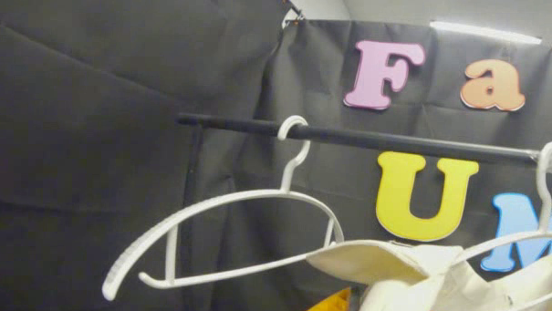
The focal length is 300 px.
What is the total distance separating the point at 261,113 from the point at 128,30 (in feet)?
2.072

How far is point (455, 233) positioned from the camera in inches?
28.40

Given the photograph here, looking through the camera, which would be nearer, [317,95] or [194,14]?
[194,14]

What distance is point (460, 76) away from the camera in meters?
0.872

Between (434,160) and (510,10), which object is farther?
(510,10)

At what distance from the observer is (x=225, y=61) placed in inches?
40.16

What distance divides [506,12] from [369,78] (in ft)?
6.922

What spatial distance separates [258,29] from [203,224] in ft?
2.927

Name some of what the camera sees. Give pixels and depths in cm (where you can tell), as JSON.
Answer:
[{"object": "empty white hanger", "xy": [209, 238]}, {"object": "cream garment", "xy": [507, 299]}, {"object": "black rail", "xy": [420, 146], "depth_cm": 25.9}]

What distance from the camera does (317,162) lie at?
3.272 feet

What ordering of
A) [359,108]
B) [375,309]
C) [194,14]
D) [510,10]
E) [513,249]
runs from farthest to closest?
1. [510,10]
2. [359,108]
3. [194,14]
4. [513,249]
5. [375,309]

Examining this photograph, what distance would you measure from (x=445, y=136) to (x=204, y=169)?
32.49 inches

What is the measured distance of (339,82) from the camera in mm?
1084

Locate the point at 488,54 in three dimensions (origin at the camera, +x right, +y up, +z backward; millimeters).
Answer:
(792, 453, -837)

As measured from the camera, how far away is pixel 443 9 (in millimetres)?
2147

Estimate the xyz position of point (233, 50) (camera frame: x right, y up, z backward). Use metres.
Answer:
(-0.184, 0.441, -1.044)

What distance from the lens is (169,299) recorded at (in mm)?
836

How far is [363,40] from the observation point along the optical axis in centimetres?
109.8
